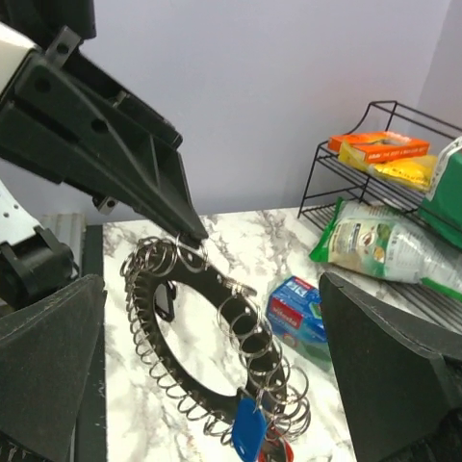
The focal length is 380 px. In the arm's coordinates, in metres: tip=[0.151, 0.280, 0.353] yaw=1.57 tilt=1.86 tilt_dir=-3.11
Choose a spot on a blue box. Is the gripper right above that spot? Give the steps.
Blue box: pixel (294, 305)
Going straight down, the gripper lands: below the picture
Offset right in the picture ≈ 0.126 m
Offset up in the picture ≈ 0.264 m
Picture right, in the arm's axes = (cos(yaw), sin(yaw)) = (cos(1.57), sin(1.57)) = (0.001, 1.000)
Picture up, in the arm's axes = (-sin(yaw), cos(yaw)) = (-1.000, 0.001)
Move = offset right * picture right + offset up * picture up = 0.126 * (0.001, 1.000) + 0.264 * (-1.000, 0.001) = (-0.264, 0.126) m
Target = tip + move = (0.151, 0.280) + (-0.264, 0.126) = (-0.113, 0.406) m
Length of the move = sqrt((-0.264)^2 + 0.126^2) = 0.293 m
Lined up (within 0.02 m)? 0.293 >= 0.02, so no
